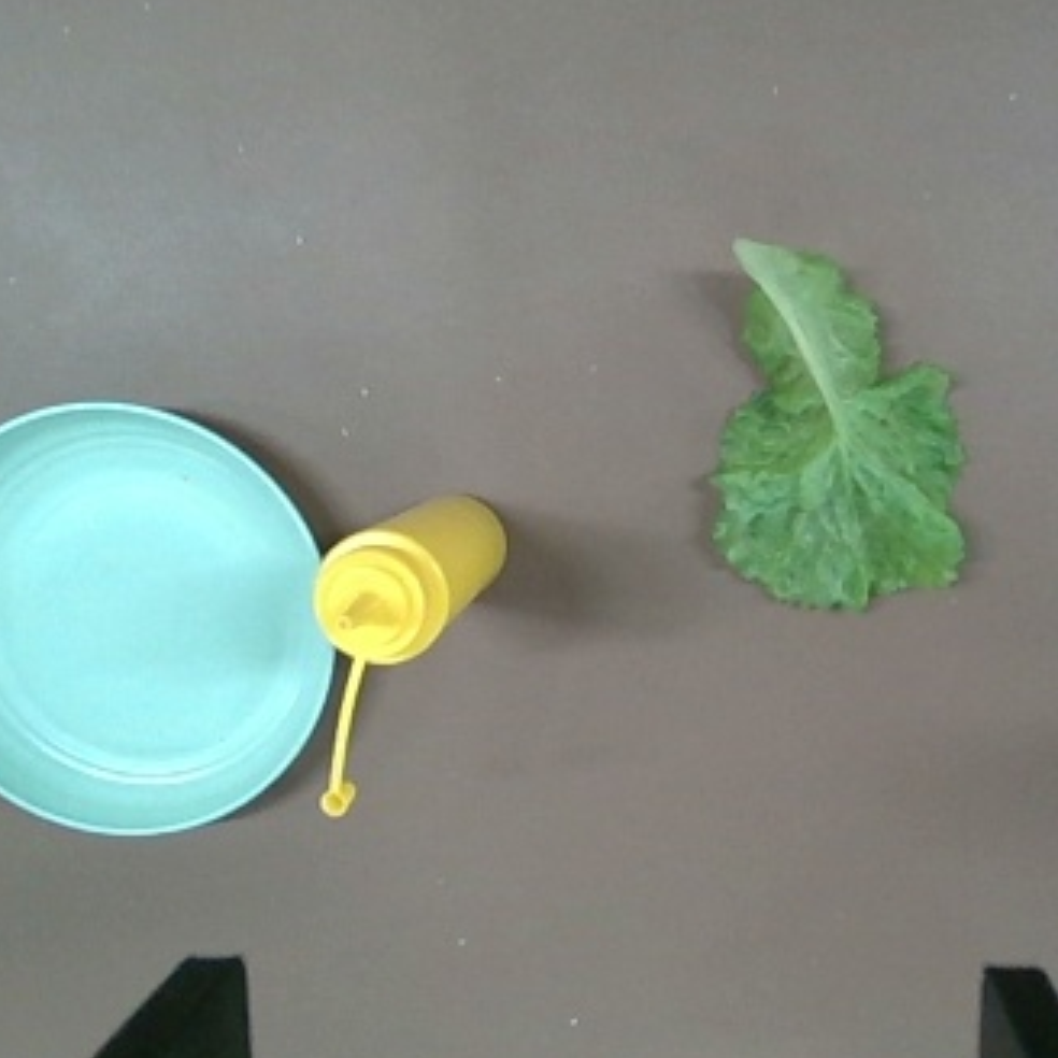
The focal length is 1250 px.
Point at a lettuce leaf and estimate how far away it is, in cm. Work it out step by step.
Location: (837, 446)
Opposite edges: (833, 606), (856, 291)
Span in the image = sqrt((856 - 833)^2 + (606 - 291)^2) = 316 px
Actual span: about 14.0 cm
Distance from the camera = focal length * actual span / span in the image = 1250 * 14.0 / 316 = 55.4 cm
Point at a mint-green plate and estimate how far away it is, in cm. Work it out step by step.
Location: (114, 614)
Opposite edges: (114, 404), (114, 833)
Span in the image = 833 - 404 = 429 px
Actual span: about 19.7 cm
Distance from the camera = focal length * actual span / span in the image = 1250 * 19.7 / 429 = 57.4 cm
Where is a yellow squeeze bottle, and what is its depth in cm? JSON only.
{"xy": [408, 575], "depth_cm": 42.3}
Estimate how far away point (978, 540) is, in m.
0.571
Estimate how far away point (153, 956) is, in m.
0.606
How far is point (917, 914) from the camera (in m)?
0.598
